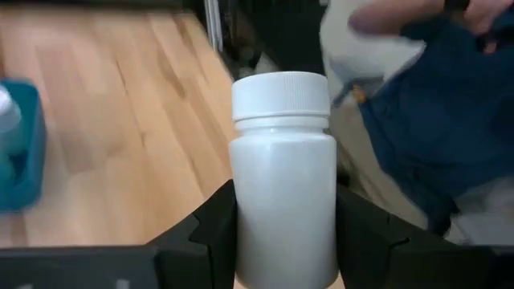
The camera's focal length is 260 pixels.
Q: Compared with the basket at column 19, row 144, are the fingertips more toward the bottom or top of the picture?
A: The fingertips are nearer the bottom of the picture than the basket at column 19, row 144.
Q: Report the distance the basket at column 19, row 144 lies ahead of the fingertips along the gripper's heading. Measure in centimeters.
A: 16.7 centimeters or so.
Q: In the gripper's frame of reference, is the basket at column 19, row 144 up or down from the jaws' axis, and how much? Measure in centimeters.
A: Move the gripper 3.8 centimeters down.
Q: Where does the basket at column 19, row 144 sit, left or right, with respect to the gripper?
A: For the basket at column 19, row 144, it's left.
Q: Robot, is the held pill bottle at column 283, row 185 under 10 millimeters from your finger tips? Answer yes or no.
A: No
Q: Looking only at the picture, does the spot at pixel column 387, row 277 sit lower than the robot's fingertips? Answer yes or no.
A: Yes.
